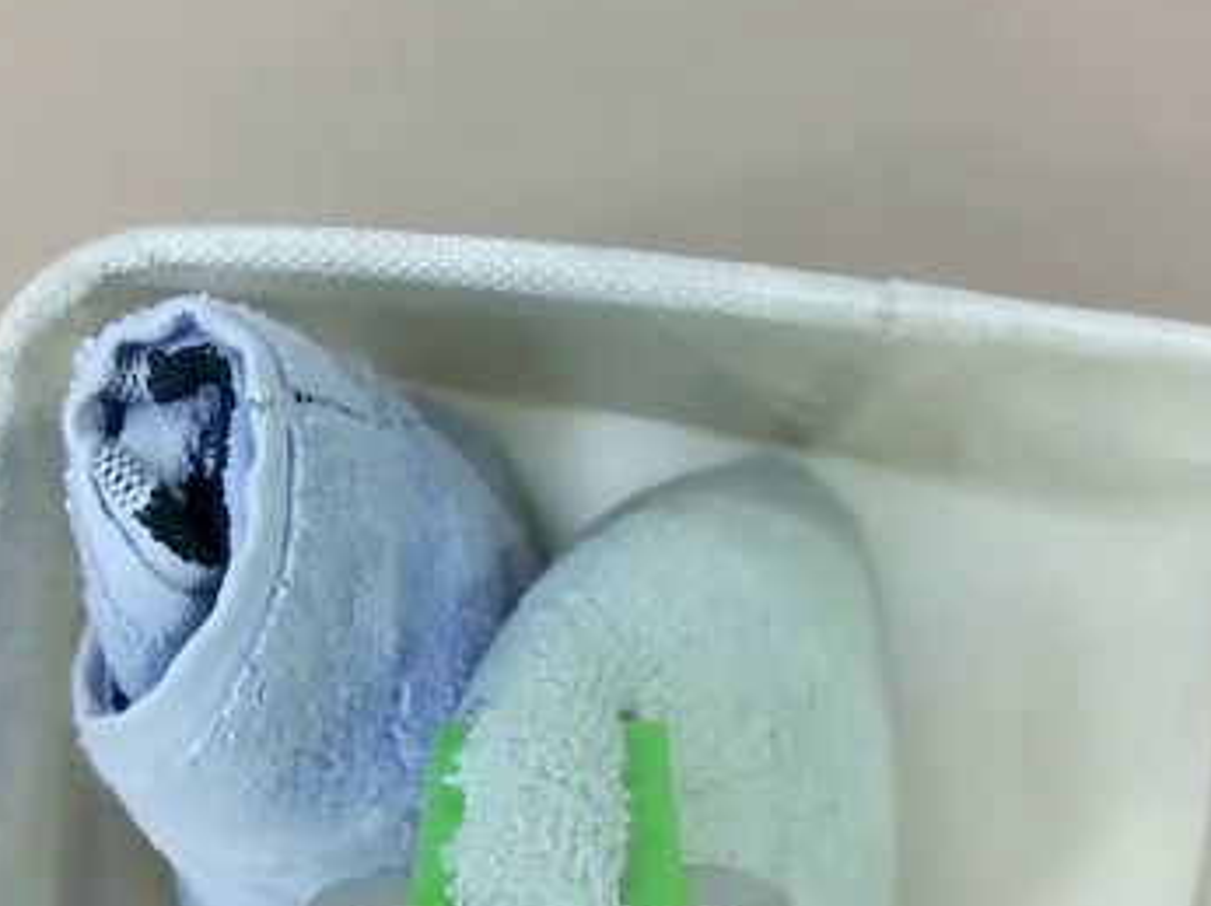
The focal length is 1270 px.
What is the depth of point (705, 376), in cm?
23.8
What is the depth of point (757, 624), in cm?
17.6
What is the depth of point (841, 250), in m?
0.317
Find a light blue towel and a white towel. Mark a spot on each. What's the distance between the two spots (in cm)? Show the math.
Light blue towel: at (302, 568), depth: about 14.4 cm
White towel: at (708, 613), depth: about 17.2 cm
Gap in the image plane: about 5.2 cm
Depth gap = 17.2 - 14.4 = 2.8 cm
Total distance = sqrt(gap in the image plane^2 + depth gap^2) = sqrt(5.2^2 + 2.8^2) = 5.9 cm
